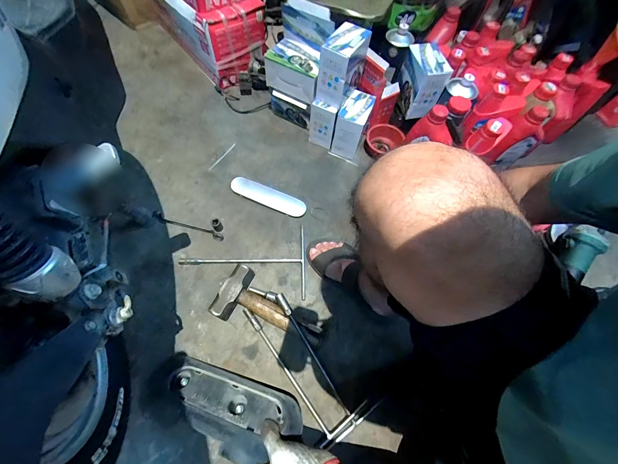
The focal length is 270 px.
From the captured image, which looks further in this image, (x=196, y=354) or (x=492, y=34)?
(x=492, y=34)

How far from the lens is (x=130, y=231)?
67.8 centimetres

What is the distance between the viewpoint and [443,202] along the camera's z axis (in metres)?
0.181

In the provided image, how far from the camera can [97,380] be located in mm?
409

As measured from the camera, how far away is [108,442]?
0.377m

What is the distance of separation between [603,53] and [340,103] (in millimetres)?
761

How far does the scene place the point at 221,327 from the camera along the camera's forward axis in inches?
23.87

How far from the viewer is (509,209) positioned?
19.9 cm

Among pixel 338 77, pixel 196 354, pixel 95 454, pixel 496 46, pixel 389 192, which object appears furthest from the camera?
pixel 496 46

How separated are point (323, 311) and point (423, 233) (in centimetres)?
48.7

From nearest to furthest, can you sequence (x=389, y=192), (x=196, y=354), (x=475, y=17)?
(x=389, y=192) → (x=196, y=354) → (x=475, y=17)

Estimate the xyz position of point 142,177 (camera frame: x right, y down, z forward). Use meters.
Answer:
(-0.472, -0.155, 0.757)

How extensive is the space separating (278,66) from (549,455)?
0.876 meters

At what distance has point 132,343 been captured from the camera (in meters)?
0.581

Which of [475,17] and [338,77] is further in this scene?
[475,17]

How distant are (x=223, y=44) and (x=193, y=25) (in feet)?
0.329

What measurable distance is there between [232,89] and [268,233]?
0.579 meters

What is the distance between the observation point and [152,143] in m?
0.823

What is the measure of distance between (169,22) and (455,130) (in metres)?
1.113

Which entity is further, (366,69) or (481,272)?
(366,69)

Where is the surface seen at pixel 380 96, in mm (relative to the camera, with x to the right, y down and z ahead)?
(206, -391, 769)

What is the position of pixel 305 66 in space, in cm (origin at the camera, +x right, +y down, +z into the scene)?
(-0.9, -45.0, 72.4)

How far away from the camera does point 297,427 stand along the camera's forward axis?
0.442 metres
